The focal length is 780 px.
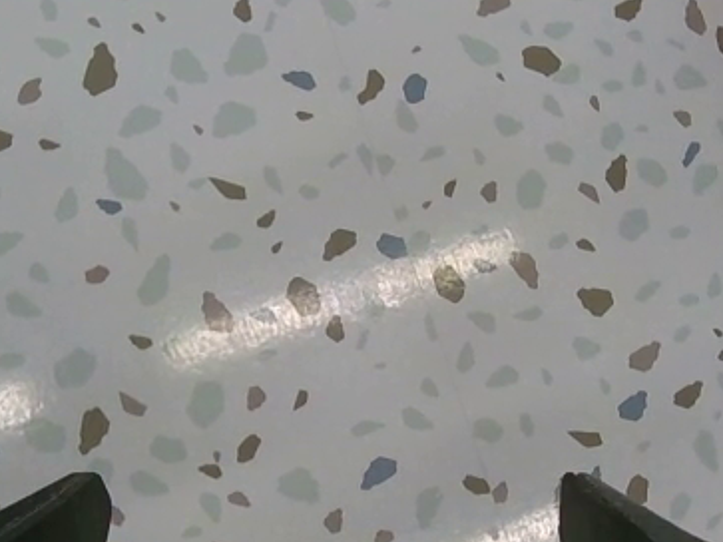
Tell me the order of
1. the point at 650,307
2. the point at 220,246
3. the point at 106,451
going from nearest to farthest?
the point at 106,451, the point at 220,246, the point at 650,307

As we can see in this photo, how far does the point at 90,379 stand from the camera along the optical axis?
1.107 feet

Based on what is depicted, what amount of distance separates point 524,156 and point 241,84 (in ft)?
0.472

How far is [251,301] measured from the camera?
0.358 meters

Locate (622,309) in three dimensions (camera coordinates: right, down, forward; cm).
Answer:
(13.3, 2.0, 39.4)

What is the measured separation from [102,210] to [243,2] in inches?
4.79

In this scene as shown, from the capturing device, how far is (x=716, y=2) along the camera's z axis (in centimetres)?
44.3

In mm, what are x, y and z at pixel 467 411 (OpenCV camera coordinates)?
(50, 67, 367)

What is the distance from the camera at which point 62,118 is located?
35.9cm

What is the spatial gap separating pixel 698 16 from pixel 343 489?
1.049 feet

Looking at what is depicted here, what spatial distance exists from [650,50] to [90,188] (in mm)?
297

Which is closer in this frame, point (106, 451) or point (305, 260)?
point (106, 451)

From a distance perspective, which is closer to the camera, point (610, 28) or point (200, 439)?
point (200, 439)

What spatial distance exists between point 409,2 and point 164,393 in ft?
0.746

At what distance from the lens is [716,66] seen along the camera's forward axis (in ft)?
1.425

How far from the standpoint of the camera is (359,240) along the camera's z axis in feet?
1.228

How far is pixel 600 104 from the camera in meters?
0.415

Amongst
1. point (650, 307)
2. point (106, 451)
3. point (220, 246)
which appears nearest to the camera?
point (106, 451)

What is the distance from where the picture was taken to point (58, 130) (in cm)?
35.8

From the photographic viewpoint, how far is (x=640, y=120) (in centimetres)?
41.8

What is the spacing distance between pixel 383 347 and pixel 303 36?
155mm

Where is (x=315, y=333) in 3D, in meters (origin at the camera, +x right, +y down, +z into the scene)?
(-0.021, 0.030, 0.361)

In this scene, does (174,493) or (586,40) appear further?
(586,40)
